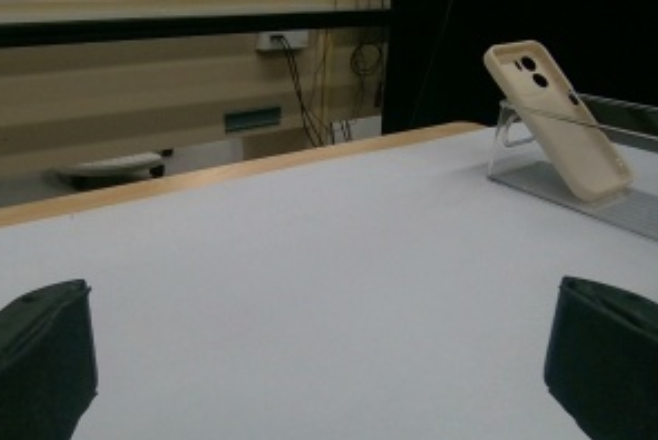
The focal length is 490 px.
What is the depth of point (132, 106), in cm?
140.0
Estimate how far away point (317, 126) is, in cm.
175.1
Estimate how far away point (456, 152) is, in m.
0.548
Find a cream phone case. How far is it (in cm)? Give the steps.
Position in the image: (581, 150)
Edge pixels: (504, 43), (610, 193)
Size in the image = √((610 - 504)² + (193 - 43)²) = 184 px
Real size ≈ 17.1 cm
Depth = focal length · real size / size in the image = 490 · 17.1 / 184 = 45.5 cm
